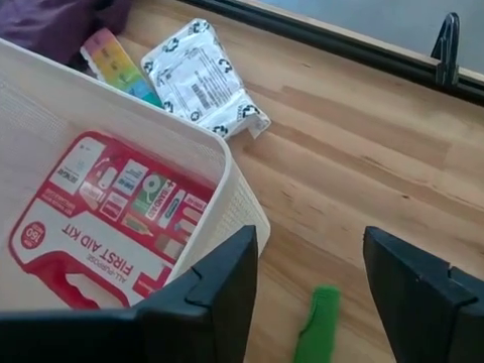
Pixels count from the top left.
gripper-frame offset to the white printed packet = Left: 5.5 in / up: 1.8 in / forward: 14.1 in
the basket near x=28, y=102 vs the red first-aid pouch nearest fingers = The red first-aid pouch
